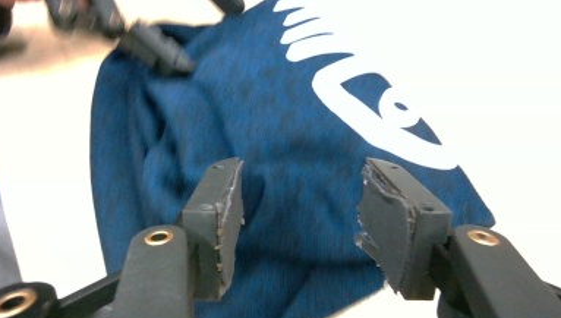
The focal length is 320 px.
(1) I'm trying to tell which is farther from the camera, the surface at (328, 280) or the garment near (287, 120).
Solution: garment near (287, 120)
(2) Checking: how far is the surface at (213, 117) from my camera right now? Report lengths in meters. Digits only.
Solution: 0.177
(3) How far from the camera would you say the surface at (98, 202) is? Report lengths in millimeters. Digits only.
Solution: 174
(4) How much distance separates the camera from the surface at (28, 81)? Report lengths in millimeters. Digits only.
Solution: 243
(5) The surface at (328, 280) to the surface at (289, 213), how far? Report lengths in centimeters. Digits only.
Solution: 3.5
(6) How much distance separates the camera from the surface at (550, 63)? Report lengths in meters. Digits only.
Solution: 0.230
